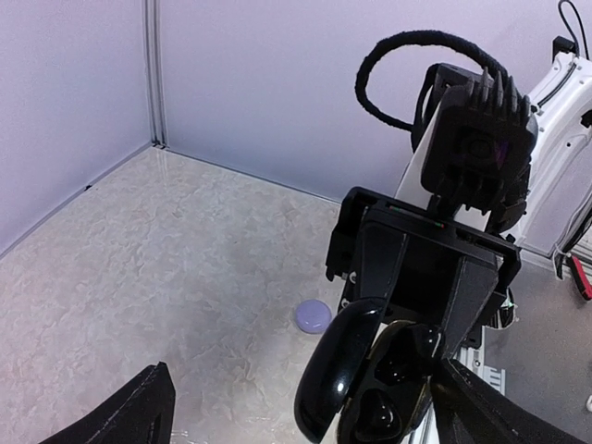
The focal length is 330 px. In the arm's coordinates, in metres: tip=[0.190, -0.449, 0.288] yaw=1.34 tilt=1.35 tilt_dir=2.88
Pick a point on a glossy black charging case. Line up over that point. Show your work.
Glossy black charging case: at (370, 388)
Spot straight below the gripper: (301, 384)
Gap right in the image ≈ 0.023 m
Gap up in the image ≈ -0.001 m
Image right, in the arm's axes = (cos(yaw), sin(yaw)) = (cos(1.34), sin(1.34)) = (0.229, 0.973)
Image up, in the arm's axes = (-sin(yaw), cos(yaw)) = (-0.973, 0.229)
Move = gap right × image right + gap up × image up = 0.023 × (0.229, 0.973) + (-0.001) × (-0.973, 0.229) = (0.006, 0.022) m
Target = tip + move = (0.190, -0.449) + (0.006, 0.022) = (0.196, -0.427) m
Length of the move = √(0.006² + 0.022²) = 0.023 m
Lined up before moving (within 0.02 m)? 0.023 ≥ 0.02, so no
